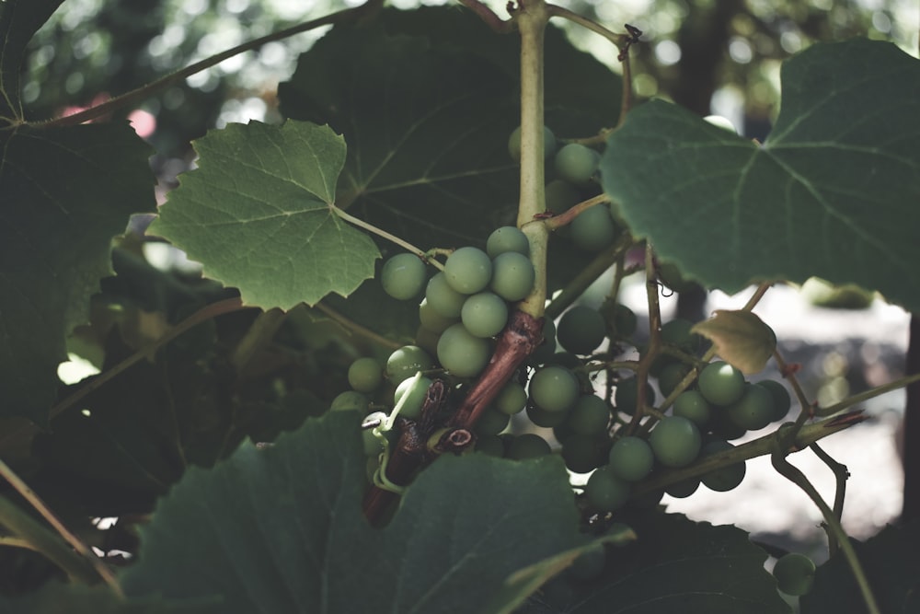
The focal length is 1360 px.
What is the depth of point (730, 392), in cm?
36.1
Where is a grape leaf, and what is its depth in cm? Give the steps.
Location: (268, 214)
Edges: (194, 144), (362, 281)
Span in the image = sqrt((362 - 194)^2 + (281 - 144)^2) = 217 px
Physical span ≈ 5.8 cm
Depth = focal length * physical span / span in the image = 1360 * 5.8 / 217 = 36.4 cm
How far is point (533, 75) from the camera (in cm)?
36.7
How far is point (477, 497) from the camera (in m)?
0.317
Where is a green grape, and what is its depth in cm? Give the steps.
Location: (463, 352)
Edges: (441, 334), (483, 368)
Span in the image = sqrt((483 - 441)^2 + (368 - 334)^2) = 54 px
Physical span ≈ 1.4 cm
Depth = focal length * physical span / span in the image = 1360 * 1.4 / 54 = 35.3 cm
